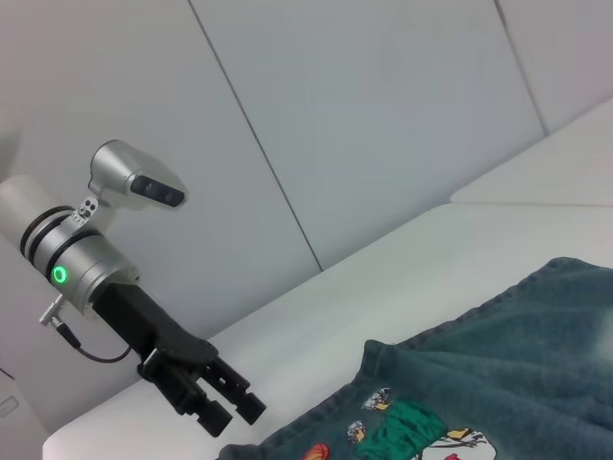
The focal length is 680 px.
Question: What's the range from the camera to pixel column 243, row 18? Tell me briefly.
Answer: The camera is separated from pixel column 243, row 18 by 84.3 centimetres.

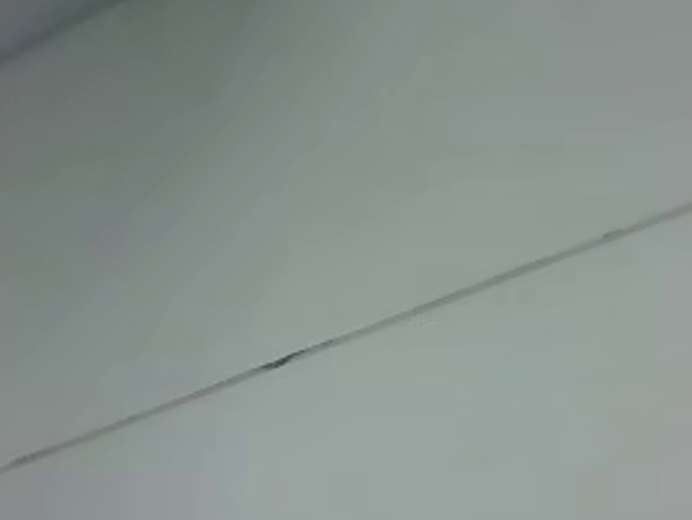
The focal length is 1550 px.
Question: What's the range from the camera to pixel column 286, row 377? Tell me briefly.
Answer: The camera is separated from pixel column 286, row 377 by 49.7 centimetres.

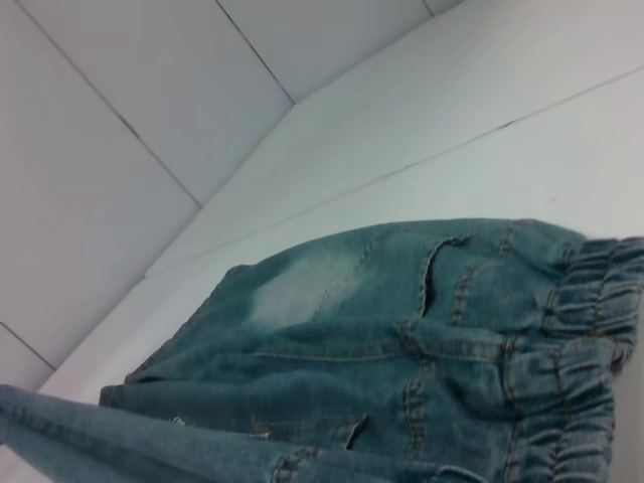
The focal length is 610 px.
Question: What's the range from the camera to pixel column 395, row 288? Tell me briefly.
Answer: The camera is separated from pixel column 395, row 288 by 40.0 centimetres.

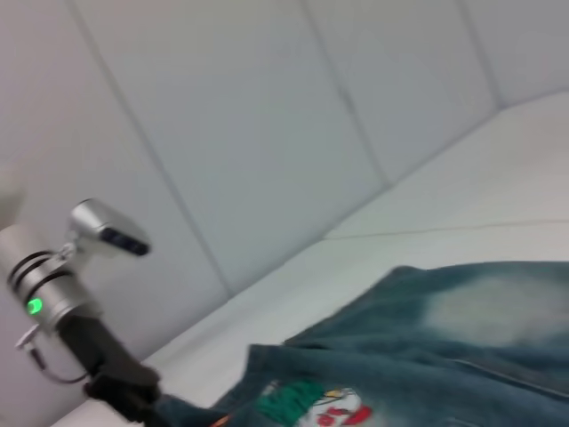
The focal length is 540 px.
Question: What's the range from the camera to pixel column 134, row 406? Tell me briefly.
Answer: The camera is separated from pixel column 134, row 406 by 47.9 centimetres.

